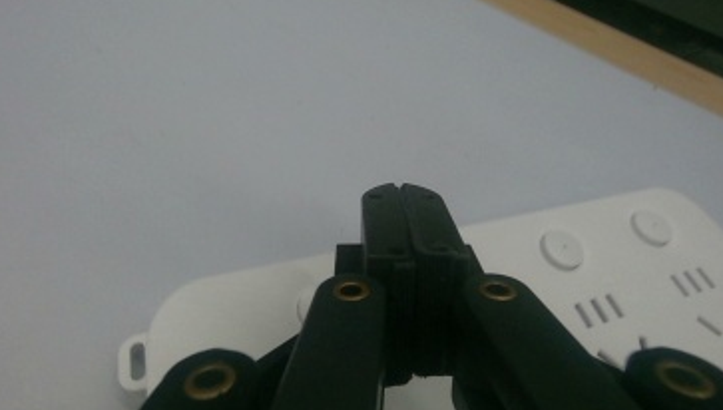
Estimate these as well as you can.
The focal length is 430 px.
What's the range from the camera to the power strip located at column 628, row 283?
(A) 14.9 centimeters
(B) 25.1 centimeters
=> (A)
More than 30 centimeters between the camera and the spot at column 66, row 283?
(A) No
(B) Yes
=> (A)
What distance is the spot at column 558, row 401 from the camera at?
(A) 5.0 centimeters
(B) 2.3 centimeters
=> (A)
